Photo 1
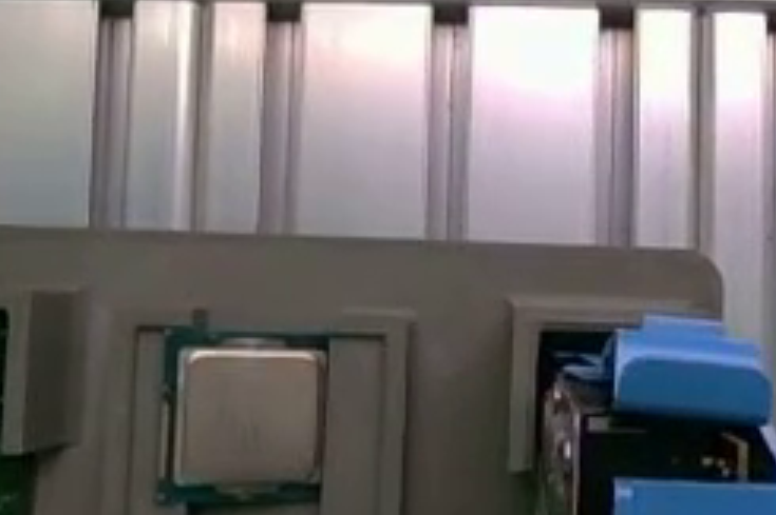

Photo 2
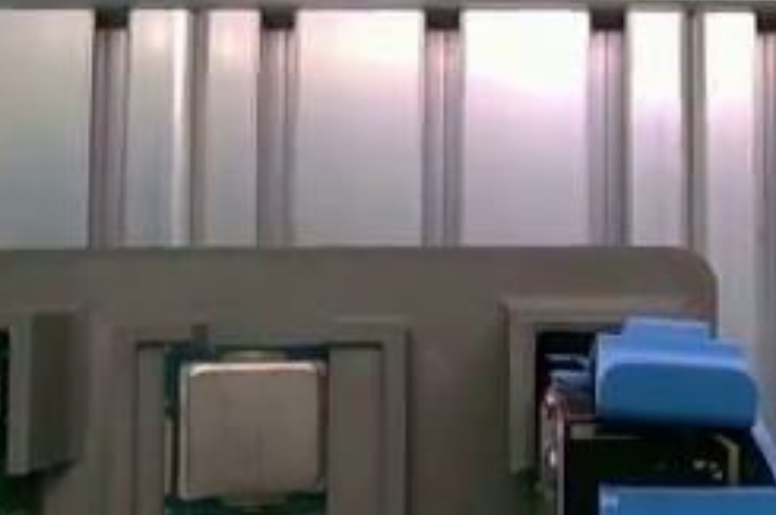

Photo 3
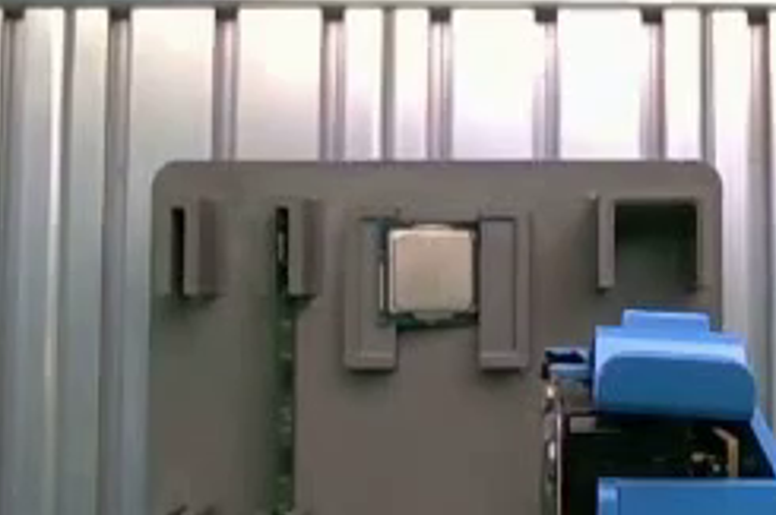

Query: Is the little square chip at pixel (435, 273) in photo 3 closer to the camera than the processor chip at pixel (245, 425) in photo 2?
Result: no
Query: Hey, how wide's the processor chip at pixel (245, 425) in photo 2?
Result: 1.2 in
